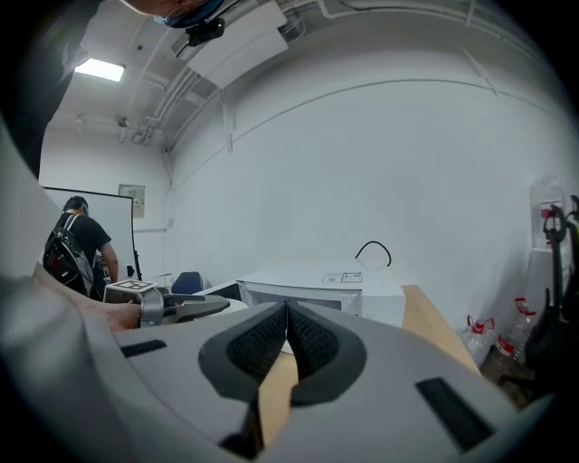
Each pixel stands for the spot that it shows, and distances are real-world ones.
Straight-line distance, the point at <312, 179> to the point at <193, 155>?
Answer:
Somewhere around 1.716 metres.
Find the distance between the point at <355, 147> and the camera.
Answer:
I'd estimate 0.678 metres.
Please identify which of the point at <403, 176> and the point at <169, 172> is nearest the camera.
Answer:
The point at <403, 176>, by the look of it.
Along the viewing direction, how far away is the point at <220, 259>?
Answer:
1.217 metres.
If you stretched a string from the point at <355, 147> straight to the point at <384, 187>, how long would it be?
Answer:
About 0.285 metres, straight-line.
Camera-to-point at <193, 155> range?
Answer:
Depth: 1.461 metres.
